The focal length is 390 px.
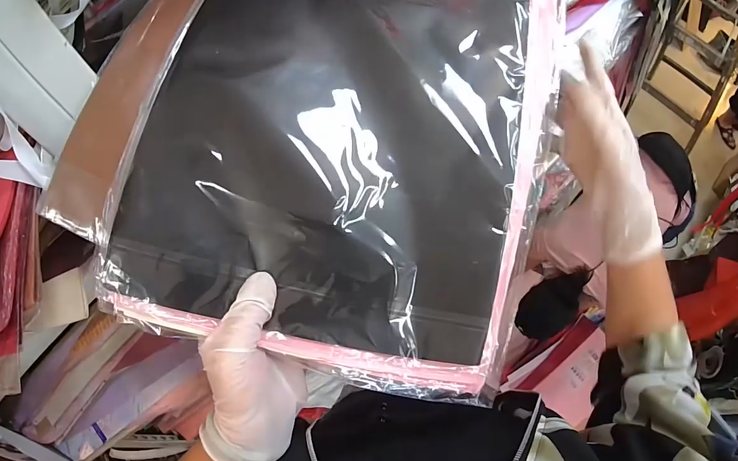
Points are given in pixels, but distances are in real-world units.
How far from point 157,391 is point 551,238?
1097 millimetres

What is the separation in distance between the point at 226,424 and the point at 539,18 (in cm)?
41.9

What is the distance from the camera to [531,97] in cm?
28.7

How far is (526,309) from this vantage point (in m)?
1.17

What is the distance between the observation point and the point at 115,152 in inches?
9.36

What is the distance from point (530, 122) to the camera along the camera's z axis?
11.26 inches

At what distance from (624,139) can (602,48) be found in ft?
1.82

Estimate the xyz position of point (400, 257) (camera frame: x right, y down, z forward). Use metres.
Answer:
(0.021, 0.018, 0.258)

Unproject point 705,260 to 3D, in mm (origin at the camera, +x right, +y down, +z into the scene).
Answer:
(947, 105, 785)

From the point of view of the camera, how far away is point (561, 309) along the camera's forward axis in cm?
120.4

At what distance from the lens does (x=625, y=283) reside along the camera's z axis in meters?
0.31

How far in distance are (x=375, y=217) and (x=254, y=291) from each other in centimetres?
9.2

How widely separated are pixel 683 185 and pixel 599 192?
982 mm

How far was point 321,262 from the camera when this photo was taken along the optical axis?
251 mm

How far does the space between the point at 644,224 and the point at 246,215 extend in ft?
1.08

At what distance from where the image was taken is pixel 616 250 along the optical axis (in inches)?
12.30

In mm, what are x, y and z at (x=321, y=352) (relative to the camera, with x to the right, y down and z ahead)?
(-31, 81, 247)

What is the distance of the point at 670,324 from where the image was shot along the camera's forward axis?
0.29 meters
